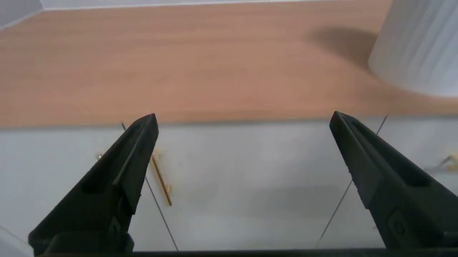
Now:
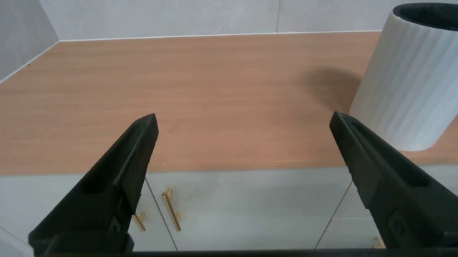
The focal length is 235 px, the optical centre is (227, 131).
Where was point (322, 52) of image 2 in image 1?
[331, 14]
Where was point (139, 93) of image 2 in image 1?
[126, 50]
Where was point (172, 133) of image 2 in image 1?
[160, 85]
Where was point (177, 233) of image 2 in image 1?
[168, 209]
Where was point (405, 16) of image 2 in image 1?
out of view
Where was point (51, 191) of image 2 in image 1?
[13, 150]
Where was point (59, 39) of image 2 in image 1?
[43, 7]
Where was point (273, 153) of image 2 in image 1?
[279, 102]
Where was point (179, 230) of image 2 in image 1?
[170, 204]
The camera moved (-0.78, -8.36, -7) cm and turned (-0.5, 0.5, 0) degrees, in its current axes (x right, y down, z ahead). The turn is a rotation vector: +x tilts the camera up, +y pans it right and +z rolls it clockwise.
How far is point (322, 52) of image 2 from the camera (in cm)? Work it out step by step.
Same point in image 1: (331, 14)
Lens distortion: small
Without the rotation = (331, 14) rotated by (0.5, -0.5, 0) degrees = (329, 12)
Disparity in y = 12 - 52 = -40 px
Pixels from centre = 12 - 131 = -119 px
Depth = (focal length * move down - pixels from centre * move ahead) / disparity = (235 * (-8.36) - (-119) * (-7)) / (-40) = (-1964.6 - 833) / (-40) = -2797.6 / (-40) = 69.9 cm
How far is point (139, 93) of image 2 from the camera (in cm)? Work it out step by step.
Same point in image 1: (126, 50)
Lens distortion: small
Without the rotation = (126, 50) rotated by (0.5, -0.5, 0) degrees = (123, 47)
Disparity in y = 47 - 93 = -46 px
Pixels from centre = 47 - 131 = -84 px
Depth = (focal length * move down - pixels from centre * move ahead) / disparity = (235 * (-8.36) - (-84) * (-7)) / (-46) = (-1964.6 - 588) / (-46) = -2552.6 / (-46) = 55.5 cm
